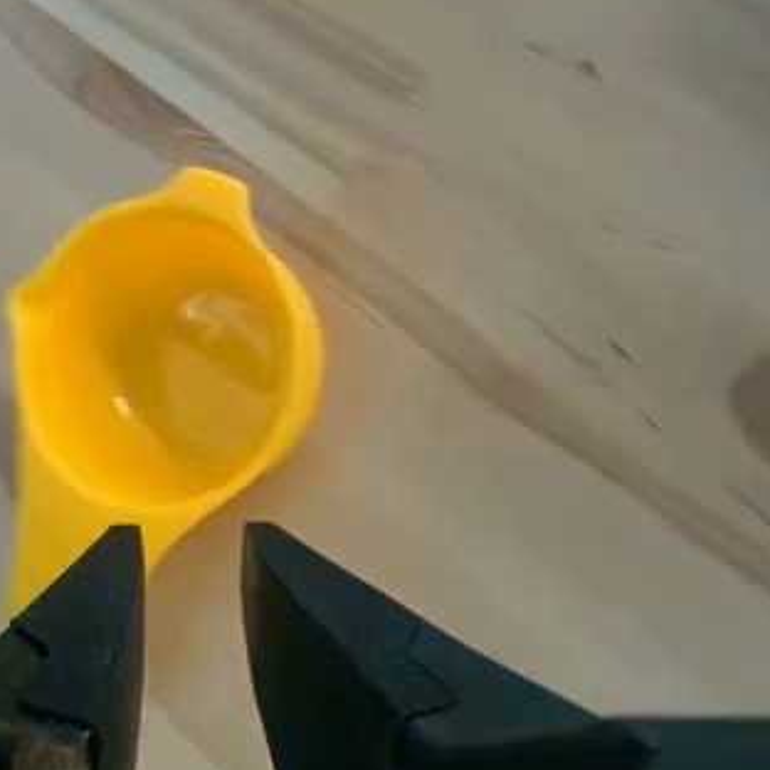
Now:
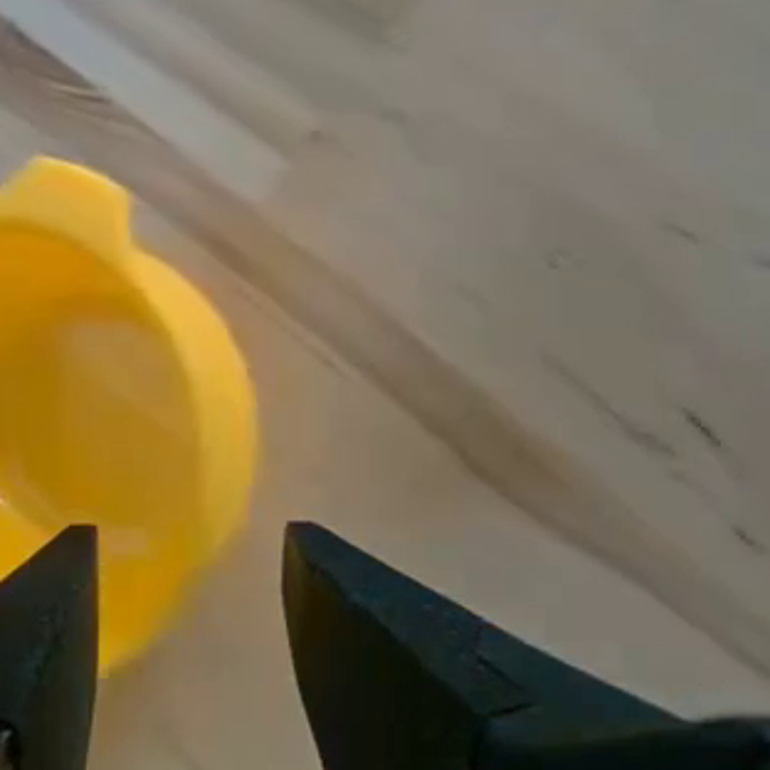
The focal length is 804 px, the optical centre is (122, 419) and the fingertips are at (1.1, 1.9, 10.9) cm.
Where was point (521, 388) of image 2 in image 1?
[505, 331]
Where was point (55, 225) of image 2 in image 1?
[201, 209]
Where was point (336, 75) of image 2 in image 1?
[380, 126]
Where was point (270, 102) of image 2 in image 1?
[334, 144]
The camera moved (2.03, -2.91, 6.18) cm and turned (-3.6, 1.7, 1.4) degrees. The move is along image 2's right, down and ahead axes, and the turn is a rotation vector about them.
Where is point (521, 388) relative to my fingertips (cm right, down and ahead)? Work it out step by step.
Match in image 1: (505, 331)
Lens distortion: small
Without the rotation = (505, 331) rotated by (3.6, -1.7, -1.4) degrees = (477, 272)
Disparity in y = 272 - 388 = -116 px
Pixels from centre = 272 - 419 = -147 px
Depth = (focal length * move down - pixels from centre * move ahead) / disparity = (804 * (-2.91) - (-147) * 6.18) / (-116) = (-2339.64 - (-908.46)) / (-116) = -1431.18 / (-116) = 12.3 cm
Right of the camera = (x - centre x) * depth / focal length = (521 - 122) * 12.3 / 804 = 6.1 cm
Down from the camera = (y - centre y) * depth / focal length = (388 - 419) * 12.3 / 804 = -0.5 cm
From the fingertips = (right, down, depth) - fingertips = (6.1, -0.5, 12.3) - (1.1, 1.9, 10.9) = (5.0, -2.4, 1.4) cm
Between the fingers? no
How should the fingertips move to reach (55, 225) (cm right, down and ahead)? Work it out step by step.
Match in image 1: (201, 209)
Lens distortion: small
Without the rotation = (201, 209) rotated by (3.6, -1.7, -1.4) degrees = (172, 153)
Disparity in x = 172 - 55 = 117 px
Pixels from centre = 172 - 122 = 50 px
Depth = (focal length * move right - pixels from centre * move ahead) / disparity = (804 * 2.03 - 50 * 6.18) / 117 = (1632.12 - 309) / 117 = 1323.12 / 117 = 11.3 cm
Right of the camera = (x - centre x) * depth / focal length = (55 - 122) * 11.3 / 804 = -0.9 cm
Down from the camera = (y - centre y) * depth / focal length = (225 - 419) * 11.3 / 804 = -2.7 cm
From the fingertips = (right, down, depth) - fingertips = (-0.9, -2.7, 11.3) - (1.1, 1.9, 10.9) = (-2.0, -4.6, 0.4) cm
Between the fingers? no
